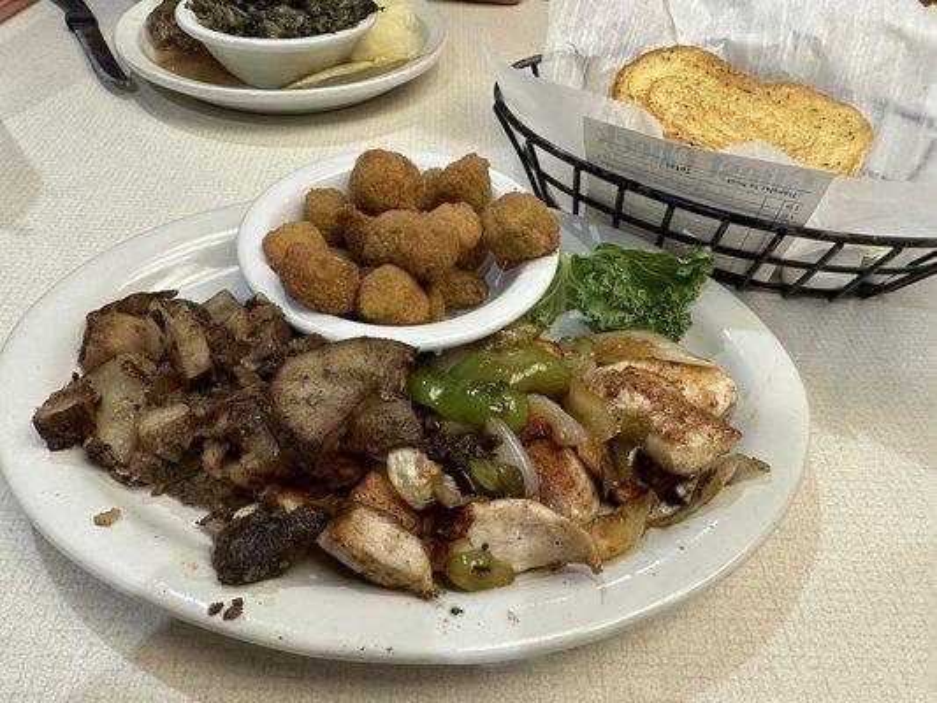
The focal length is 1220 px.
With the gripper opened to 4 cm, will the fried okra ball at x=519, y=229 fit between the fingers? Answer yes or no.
yes

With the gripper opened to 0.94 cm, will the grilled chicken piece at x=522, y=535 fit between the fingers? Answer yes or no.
no

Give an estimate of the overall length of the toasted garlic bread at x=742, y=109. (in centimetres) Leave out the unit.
12.0

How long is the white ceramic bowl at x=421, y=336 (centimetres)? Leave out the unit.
11.4

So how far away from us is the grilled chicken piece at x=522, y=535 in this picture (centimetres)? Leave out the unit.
38.2

